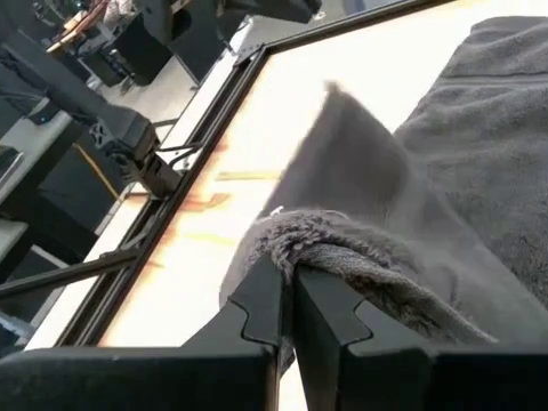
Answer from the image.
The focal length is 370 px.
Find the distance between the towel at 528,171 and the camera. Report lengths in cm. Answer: 34.4 cm
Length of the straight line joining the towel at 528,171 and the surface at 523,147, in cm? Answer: 3.0 cm
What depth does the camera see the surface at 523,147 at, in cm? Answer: 36.1 cm
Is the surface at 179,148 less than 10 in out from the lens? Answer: No
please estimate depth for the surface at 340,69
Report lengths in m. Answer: 0.608 m
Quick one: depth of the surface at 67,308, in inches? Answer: 24.8 in
